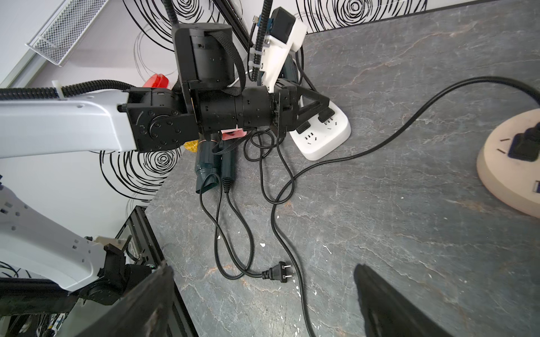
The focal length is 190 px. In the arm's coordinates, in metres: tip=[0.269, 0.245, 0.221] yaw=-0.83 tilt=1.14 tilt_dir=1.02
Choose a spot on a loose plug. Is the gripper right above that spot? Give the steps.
Loose plug: pixel (277, 273)
Where the gripper would land: (348, 295)
Error right in the image ≈ -0.096 m
Error up in the image ≈ 0.028 m
Image right, in the arm's axes = (cos(yaw), sin(yaw)) = (cos(-0.83), sin(-0.83)) = (0.675, -0.738)
Image up, in the arm's axes = (-sin(yaw), cos(yaw)) = (0.738, 0.675)
Move = error right * image right + error up * image up = -0.096 * (0.675, -0.738) + 0.028 * (0.738, 0.675) = (-0.044, 0.090) m
Goal = tip + move = (0.269, 0.245) + (-0.044, 0.090) = (0.225, 0.335) m
Length of the move = sqrt((-0.044)^2 + 0.090^2) = 0.100 m
Lined up (within 0.02 m)? 0.100 >= 0.02, so no
